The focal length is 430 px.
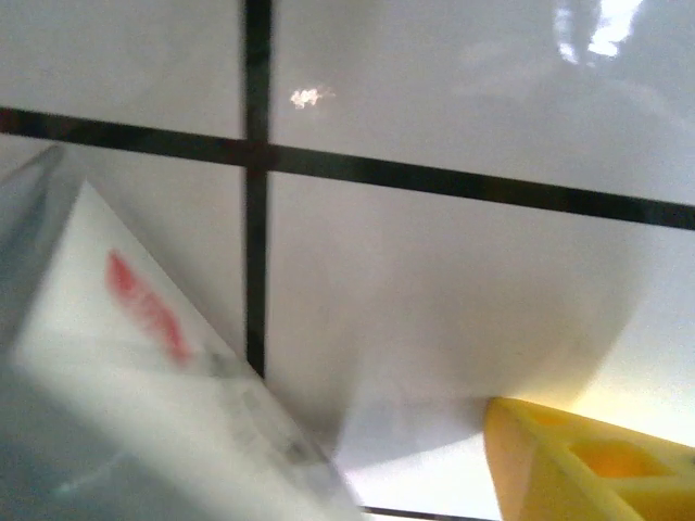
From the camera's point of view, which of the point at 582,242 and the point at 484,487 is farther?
the point at 484,487

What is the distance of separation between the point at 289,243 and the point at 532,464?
0.054m

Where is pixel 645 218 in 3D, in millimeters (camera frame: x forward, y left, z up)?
(62, -43, 7)

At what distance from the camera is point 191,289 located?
74 mm

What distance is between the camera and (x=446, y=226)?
0.064m

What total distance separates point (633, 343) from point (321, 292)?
5.7 cm

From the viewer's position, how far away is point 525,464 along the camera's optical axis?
0.239 ft

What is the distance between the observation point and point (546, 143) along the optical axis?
56 mm

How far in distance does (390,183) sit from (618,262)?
0.038 meters

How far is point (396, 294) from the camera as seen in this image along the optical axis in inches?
2.85

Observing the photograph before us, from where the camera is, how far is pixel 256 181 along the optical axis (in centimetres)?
6.1

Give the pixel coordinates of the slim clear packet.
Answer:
(141, 413)

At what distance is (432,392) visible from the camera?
0.285ft

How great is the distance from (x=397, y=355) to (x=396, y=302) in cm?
1.3

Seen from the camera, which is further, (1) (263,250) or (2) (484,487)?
(2) (484,487)

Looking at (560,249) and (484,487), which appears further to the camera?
(484,487)

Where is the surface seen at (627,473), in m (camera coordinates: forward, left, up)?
(0.069, -0.045, -0.034)

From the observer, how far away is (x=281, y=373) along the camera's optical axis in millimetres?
86
